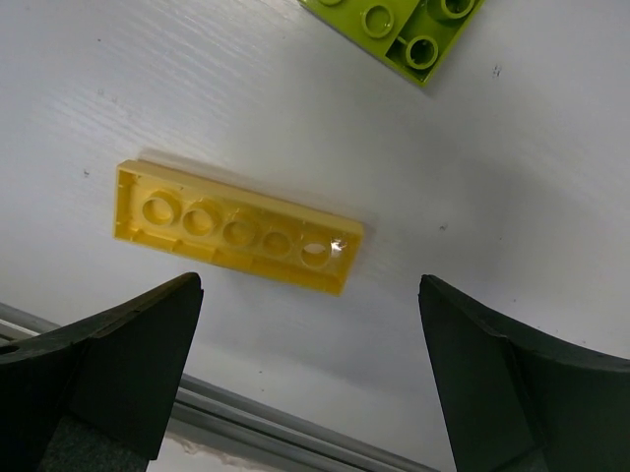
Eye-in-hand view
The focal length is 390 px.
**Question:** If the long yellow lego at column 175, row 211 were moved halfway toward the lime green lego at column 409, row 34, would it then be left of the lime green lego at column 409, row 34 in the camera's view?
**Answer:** yes

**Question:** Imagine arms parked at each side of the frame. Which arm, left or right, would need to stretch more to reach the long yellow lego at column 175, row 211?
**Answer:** right

